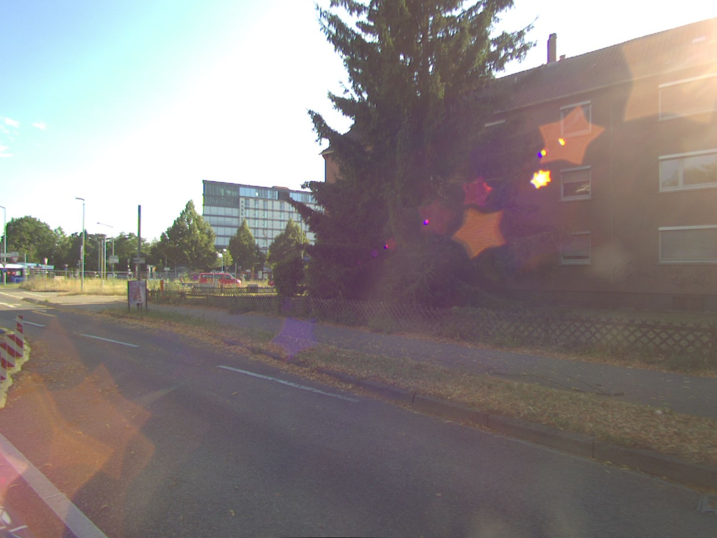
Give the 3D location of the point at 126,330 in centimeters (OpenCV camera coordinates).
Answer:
(-671, 172, 1259)

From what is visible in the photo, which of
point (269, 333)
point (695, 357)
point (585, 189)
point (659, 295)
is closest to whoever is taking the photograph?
point (695, 357)

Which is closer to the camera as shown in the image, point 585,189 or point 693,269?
point 693,269

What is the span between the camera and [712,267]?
56.1 ft

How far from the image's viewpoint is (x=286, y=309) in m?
15.1

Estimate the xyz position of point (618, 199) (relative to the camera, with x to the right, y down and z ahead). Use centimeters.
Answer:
(1068, -277, 1898)

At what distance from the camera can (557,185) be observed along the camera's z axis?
20.5 m

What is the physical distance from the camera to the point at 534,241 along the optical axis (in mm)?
13013

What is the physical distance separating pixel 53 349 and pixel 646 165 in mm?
20888

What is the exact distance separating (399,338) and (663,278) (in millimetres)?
13168

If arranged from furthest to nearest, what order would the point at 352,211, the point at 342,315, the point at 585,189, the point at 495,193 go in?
the point at 585,189, the point at 352,211, the point at 495,193, the point at 342,315

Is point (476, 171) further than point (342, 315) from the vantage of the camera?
Yes

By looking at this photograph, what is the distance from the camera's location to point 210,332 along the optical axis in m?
10.9

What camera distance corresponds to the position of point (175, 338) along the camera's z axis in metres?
10.9

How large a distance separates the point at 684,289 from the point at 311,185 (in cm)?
1463

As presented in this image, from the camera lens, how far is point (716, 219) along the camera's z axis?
17.1m

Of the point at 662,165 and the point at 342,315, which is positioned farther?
the point at 662,165

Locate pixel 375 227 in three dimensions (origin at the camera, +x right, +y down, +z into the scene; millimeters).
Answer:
(592, -1452, 16012)

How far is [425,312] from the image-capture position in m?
10.8

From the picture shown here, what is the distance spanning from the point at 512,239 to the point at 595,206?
6015mm

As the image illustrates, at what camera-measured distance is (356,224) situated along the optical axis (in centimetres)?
1596

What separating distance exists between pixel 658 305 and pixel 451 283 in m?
9.73

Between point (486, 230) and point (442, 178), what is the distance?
4.22 meters
